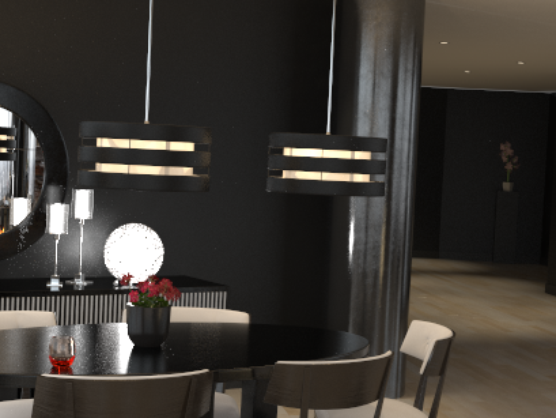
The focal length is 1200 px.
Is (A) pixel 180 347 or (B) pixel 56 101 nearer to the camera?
(A) pixel 180 347

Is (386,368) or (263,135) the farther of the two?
(263,135)

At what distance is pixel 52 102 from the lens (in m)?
7.25

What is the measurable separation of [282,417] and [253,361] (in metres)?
2.60

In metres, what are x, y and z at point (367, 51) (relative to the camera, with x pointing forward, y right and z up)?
(7.76, 0.58, 1.02)

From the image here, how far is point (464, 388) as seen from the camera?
837cm

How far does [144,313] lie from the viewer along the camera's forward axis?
16.1 feet

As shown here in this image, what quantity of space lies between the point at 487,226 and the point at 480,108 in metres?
1.89

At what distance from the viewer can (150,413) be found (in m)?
4.16

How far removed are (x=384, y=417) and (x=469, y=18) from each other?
5012 millimetres

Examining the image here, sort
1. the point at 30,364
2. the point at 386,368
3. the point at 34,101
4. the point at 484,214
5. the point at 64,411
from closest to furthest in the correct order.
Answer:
the point at 64,411 < the point at 30,364 < the point at 386,368 < the point at 34,101 < the point at 484,214

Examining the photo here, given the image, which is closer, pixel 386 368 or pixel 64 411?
pixel 64 411

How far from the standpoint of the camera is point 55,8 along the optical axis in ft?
23.7

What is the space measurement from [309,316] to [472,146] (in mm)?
11261

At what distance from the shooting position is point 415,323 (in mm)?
5857

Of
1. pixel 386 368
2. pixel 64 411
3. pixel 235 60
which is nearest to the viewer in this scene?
pixel 64 411

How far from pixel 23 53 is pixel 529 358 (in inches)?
194

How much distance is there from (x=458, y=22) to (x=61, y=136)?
13.2 feet

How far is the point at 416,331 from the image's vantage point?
5.82 m

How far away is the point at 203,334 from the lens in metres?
5.35

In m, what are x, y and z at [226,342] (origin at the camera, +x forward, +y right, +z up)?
(5.15, -0.22, -0.57)

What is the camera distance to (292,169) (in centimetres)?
520

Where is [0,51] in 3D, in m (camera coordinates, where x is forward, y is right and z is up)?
(7.07, -1.61, 0.92)
